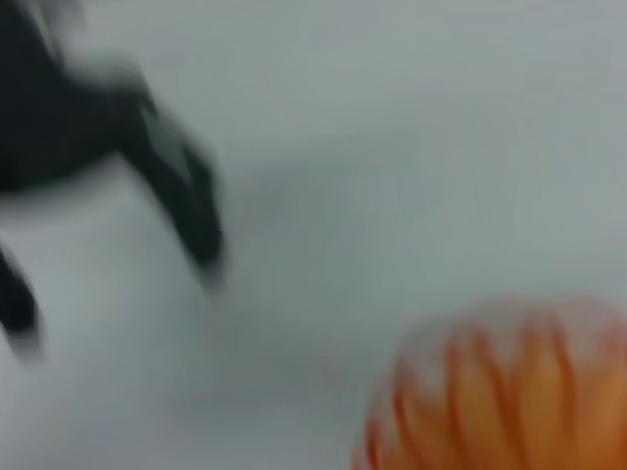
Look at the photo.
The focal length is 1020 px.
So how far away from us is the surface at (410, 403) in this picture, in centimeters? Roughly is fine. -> 41 cm.
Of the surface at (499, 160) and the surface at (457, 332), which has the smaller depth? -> The surface at (457, 332).
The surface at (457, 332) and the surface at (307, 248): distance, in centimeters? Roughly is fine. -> 11 cm.
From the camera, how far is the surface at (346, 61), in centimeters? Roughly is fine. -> 65 cm.
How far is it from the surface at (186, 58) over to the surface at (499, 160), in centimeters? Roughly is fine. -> 27 cm.
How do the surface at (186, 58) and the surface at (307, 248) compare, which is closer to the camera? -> The surface at (307, 248).
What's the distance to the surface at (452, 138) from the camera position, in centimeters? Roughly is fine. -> 56 cm.
